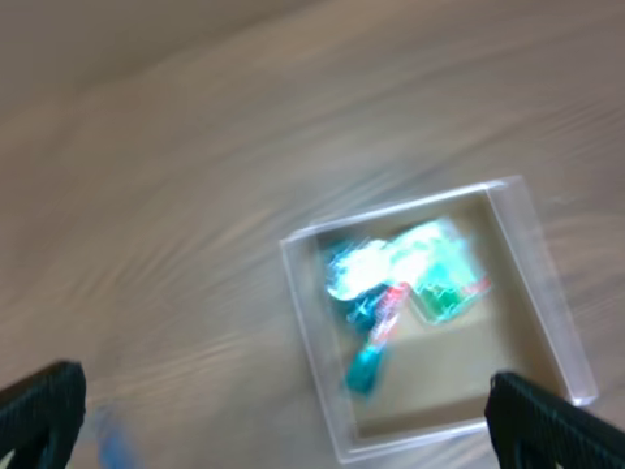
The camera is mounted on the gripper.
- What depth does the camera see the surface at [150, 86] at?
[1] 528mm
[2] 1028mm
- 1
- What depth does the camera see the surface at [399, 121] at?
[1] 501mm
[2] 796mm
[3] 1263mm
[4] 316mm
- 1
- What depth does the camera see the surface at [563, 86] at?
[1] 503mm
[2] 2384mm
[3] 845mm
[4] 1419mm
- 1
- What depth does the camera see the surface at [513, 223] at?
[1] 469mm
[2] 911mm
- 1
- What depth does the camera see the surface at [7, 74] at?
[1] 899mm
[2] 467mm
- 2
